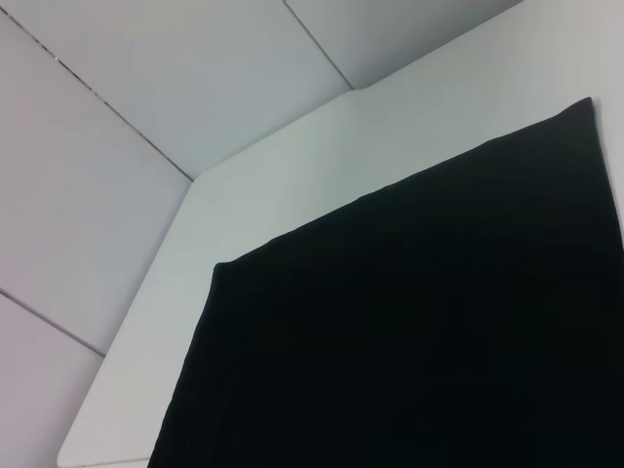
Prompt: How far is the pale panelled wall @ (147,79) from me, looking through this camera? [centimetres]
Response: 98.4

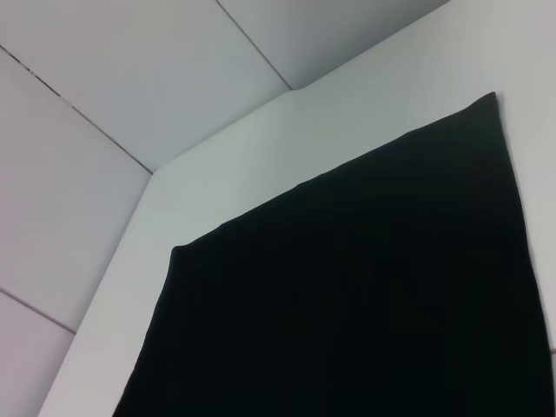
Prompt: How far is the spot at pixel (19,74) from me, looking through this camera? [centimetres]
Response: 96.8

